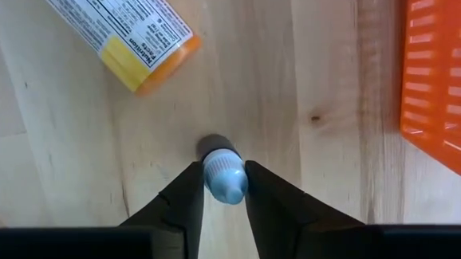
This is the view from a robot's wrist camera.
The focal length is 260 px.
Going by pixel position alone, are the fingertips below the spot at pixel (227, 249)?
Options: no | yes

no

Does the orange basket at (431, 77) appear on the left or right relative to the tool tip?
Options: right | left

right

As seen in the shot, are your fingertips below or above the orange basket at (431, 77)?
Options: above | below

below

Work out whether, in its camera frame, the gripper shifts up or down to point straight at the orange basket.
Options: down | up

up

